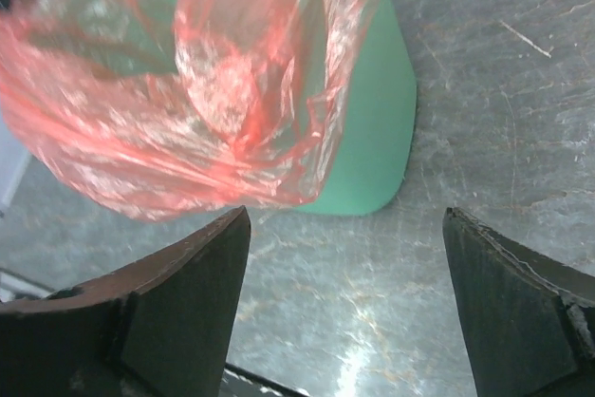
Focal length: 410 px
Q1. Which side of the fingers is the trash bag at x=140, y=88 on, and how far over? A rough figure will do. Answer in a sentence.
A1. The side offset from the fingertips to the trash bag at x=140, y=88 works out to 10 centimeters left.

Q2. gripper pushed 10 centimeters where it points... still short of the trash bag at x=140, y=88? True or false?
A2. False

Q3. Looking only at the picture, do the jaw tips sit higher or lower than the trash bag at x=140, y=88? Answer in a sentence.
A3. In the picture, the jaw tips appear lower than the trash bag at x=140, y=88.

